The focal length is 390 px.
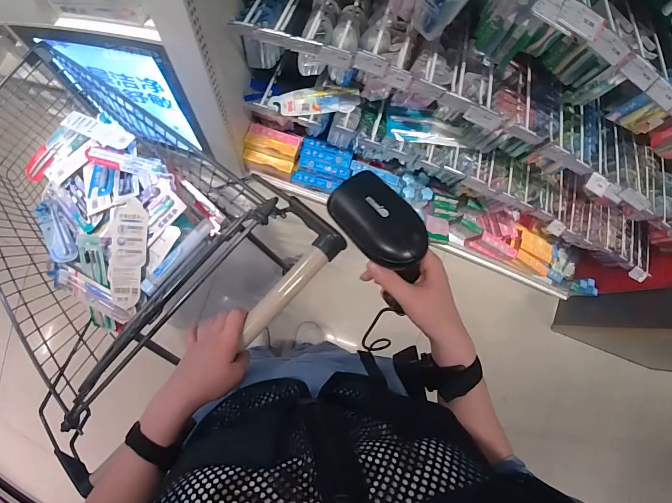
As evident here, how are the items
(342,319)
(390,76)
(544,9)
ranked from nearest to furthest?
1. (544,9)
2. (390,76)
3. (342,319)

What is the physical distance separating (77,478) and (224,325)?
32.8cm

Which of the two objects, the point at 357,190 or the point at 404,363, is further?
the point at 404,363

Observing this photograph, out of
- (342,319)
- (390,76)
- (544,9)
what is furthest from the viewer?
(342,319)

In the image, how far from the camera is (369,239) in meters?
0.358

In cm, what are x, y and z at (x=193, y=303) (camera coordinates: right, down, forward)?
(-52.8, 19.6, 138.1)

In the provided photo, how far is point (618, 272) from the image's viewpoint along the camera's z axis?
43.63 inches

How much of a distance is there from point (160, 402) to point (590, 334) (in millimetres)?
1842

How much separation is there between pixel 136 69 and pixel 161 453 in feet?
2.775

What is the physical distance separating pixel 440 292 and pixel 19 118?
3.435 feet

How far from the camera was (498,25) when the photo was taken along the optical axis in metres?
0.514

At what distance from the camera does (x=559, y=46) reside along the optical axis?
22.04 inches

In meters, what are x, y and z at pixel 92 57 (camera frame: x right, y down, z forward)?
(-0.601, -0.500, 0.759)

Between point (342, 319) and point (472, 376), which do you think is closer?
point (472, 376)

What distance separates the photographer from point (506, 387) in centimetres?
154.0

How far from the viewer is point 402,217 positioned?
351mm

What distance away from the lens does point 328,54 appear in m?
0.620

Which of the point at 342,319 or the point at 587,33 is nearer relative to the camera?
the point at 587,33

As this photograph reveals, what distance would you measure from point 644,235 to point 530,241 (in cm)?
46.6

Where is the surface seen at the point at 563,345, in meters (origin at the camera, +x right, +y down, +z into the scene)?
(1.081, 0.435, 1.575)

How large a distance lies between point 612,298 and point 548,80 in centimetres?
118.9

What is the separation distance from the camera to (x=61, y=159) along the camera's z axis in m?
0.833

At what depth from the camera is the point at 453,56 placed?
692mm
